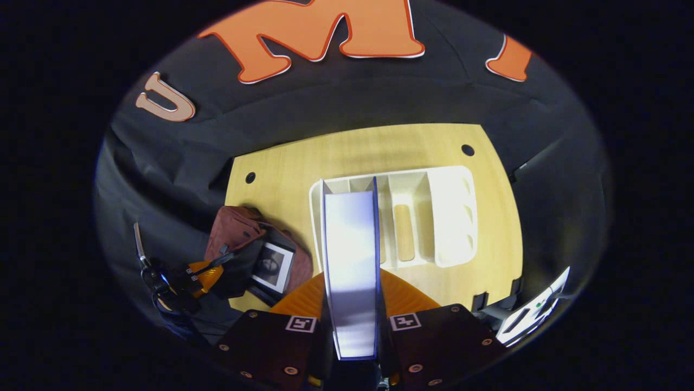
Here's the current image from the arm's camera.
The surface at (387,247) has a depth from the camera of 456 millimeters.
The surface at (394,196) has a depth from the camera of 485 millimeters.
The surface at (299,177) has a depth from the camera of 597 millimeters.
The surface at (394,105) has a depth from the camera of 412 millimeters.
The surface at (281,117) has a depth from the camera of 433 millimeters.
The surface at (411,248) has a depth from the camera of 455 millimeters.
